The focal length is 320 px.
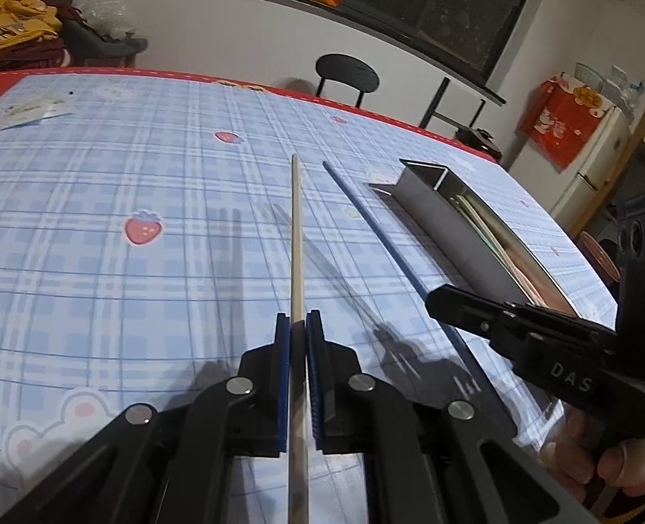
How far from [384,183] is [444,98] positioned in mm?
1435

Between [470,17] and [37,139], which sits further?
[470,17]

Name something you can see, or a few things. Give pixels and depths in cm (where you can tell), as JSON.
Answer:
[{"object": "small paper packet", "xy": [27, 114]}, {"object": "cream chopstick", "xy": [296, 233]}, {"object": "black chair", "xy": [347, 75], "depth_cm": 101.3}, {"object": "blue checked tablecloth", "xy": [87, 233], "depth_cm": 15.5}]

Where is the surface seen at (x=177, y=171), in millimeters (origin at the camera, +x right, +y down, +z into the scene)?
(-114, -72, 228)

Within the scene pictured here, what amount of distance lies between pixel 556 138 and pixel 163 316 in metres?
2.131

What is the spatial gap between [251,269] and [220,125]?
20.2 centimetres

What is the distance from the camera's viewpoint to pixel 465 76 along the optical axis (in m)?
1.365

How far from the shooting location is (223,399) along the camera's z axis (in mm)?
73

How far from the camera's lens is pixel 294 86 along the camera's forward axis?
3.811 feet

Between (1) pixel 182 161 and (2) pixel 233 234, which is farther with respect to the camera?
(1) pixel 182 161

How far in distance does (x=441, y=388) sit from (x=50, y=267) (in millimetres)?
241

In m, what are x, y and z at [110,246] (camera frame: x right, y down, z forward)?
(-0.123, -0.007, 0.157)

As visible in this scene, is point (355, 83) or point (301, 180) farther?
point (355, 83)

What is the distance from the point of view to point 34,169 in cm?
16.5

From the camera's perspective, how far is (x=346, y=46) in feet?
3.575

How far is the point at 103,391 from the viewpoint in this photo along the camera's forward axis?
10.6 cm

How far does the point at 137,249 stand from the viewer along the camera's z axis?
16.5cm

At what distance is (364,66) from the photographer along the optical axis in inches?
39.02
